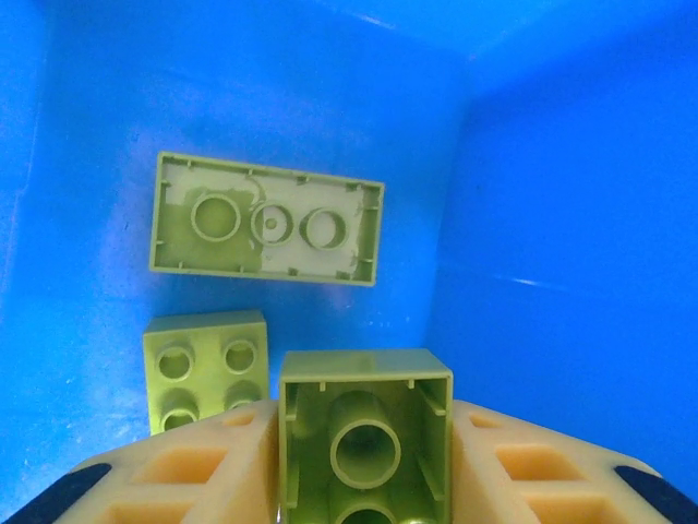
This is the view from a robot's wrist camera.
Q: Give the along-axis distance from the fingertip plane to the blue bin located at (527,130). Use centimetres.
A: About 5.2 centimetres.
Q: sideways move needed to align with the blue bin? Use centimetres.
A: About 4.5 centimetres to the right.
Q: How far is the lime green brick located at (207,362) laterally from where the fingertips are? Use centimetres.
A: Should be 4.0 centimetres to the left.
Q: What's the range from the camera to the lime green brick located at (207,362)? Use centimetres.
A: It's roughly 11.3 centimetres from the lens.
Q: I'm the arm. In my wrist camera, how far is the blue bin above or below where I'm pointing? Use centimetres.
A: 5.4 centimetres up.
